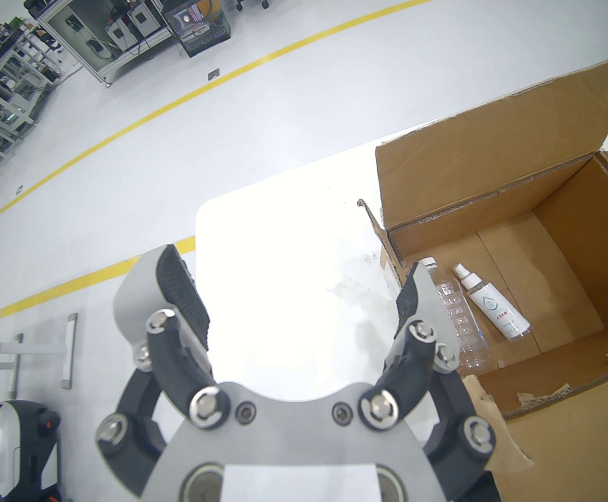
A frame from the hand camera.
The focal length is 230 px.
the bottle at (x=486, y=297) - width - 39 mm
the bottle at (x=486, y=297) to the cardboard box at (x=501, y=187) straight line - 175 mm
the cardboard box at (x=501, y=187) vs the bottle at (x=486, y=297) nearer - the cardboard box
